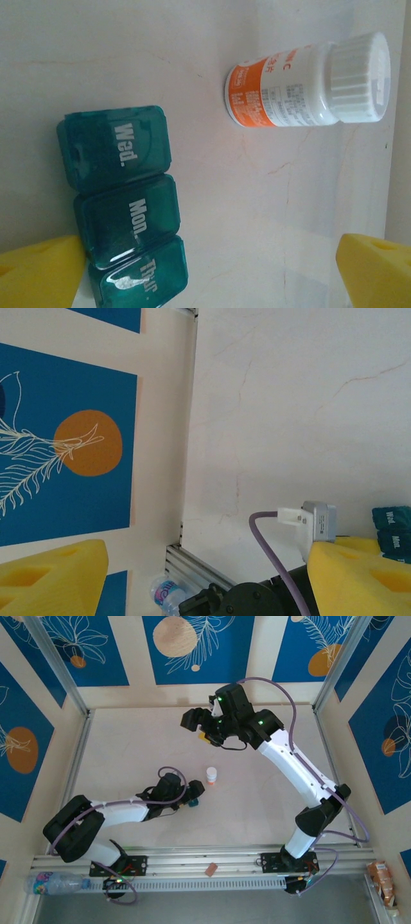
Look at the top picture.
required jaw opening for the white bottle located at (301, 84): 4.1 cm.
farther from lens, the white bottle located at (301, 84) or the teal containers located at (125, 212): The white bottle.
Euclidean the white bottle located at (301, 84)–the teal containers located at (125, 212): 10.0 cm.
